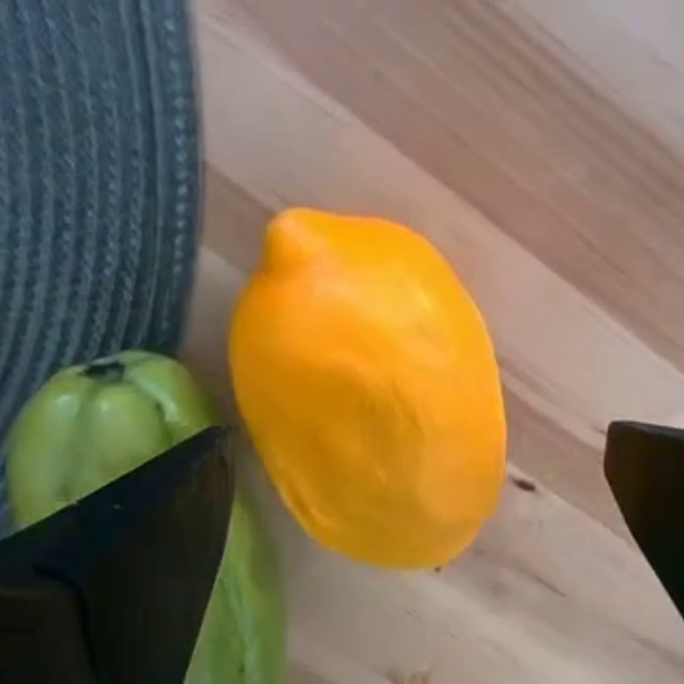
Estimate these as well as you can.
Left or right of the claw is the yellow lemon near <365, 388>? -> Pretty sure it's left.
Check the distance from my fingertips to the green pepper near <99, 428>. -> Around 5.9 cm to the green pepper near <99, 428>.
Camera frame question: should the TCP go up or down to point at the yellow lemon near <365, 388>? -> Go up.
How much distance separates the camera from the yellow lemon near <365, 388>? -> It's about 10.8 cm away.
